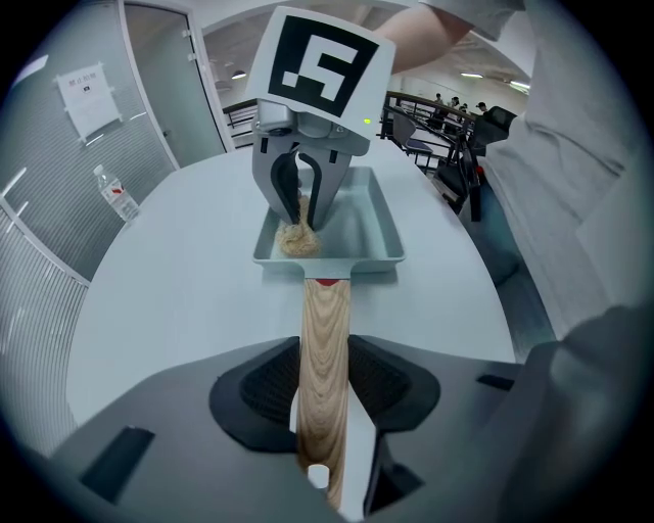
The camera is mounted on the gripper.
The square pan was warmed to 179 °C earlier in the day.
What depth would a depth sensor at the camera report for the pale wooden handle at (325, 328), in millimetres?

103 millimetres

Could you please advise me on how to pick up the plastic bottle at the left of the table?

Grip it gently around the middle and keep it upright so that you don't crush or spill it.

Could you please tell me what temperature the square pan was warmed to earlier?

The square pan was warmed to 179 °C.

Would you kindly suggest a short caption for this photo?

Gripper at work over a tabletop

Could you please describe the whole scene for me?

A gripper with a black-and-white marker on it reaches into a pale square pan that holds a beige, tangled clump. The pan is over a white table, with a plastic bottle standing to the left. Part of a person is visible on the right, and there are chairs and more people in the background.

